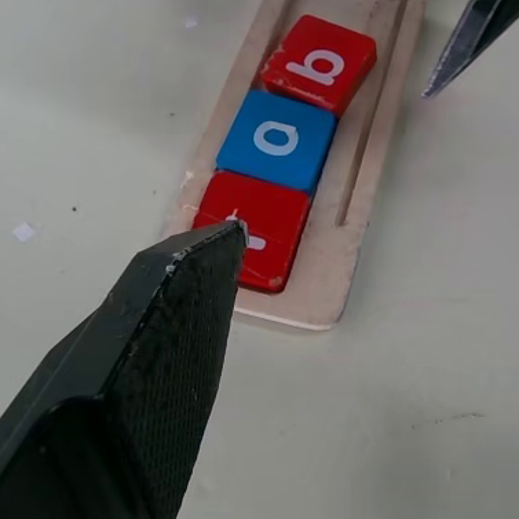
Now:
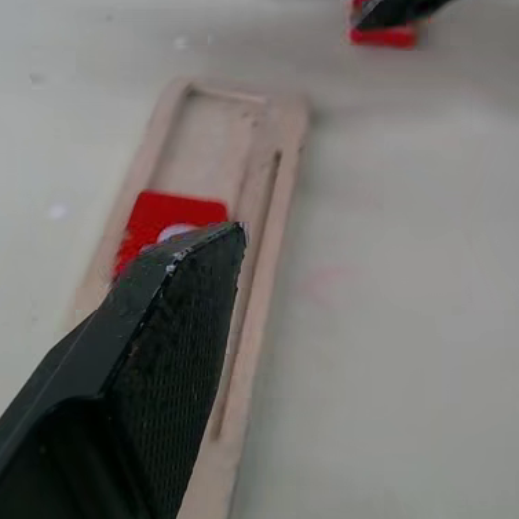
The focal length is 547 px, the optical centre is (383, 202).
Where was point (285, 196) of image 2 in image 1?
[414, 27]
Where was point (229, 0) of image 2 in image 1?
out of view
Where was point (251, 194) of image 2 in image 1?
[380, 21]
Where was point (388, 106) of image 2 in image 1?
out of view
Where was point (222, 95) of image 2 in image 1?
out of view
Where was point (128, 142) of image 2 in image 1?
out of view
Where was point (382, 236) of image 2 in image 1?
[504, 73]
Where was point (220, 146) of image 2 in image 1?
out of view
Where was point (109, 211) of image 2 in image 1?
[250, 26]
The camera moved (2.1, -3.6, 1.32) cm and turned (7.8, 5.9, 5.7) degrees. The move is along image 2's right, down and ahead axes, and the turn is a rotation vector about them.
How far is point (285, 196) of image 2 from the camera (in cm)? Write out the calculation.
In image 1: (414, 27)
Lens distortion: small
With the camera's turn undone = (414, 27) rotated by (-7.8, -5.9, -5.7) degrees = (344, 107)
Shift in y = 107 - 196 = -89 px
Pixels from centre = 107 - 202 = -95 px
Depth = (focal length * move down - pixels from centre * move ahead) / shift = (547 * (-3.6) - (-95) * 1.32) / (-89) = (-1969.2 - (-125.4)) / (-89) = -1843.8 / (-89) = 20.7 cm
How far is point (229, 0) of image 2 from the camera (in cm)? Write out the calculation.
In image 1: out of view, so can't triangulate
Estimated depth: about 26.3 cm
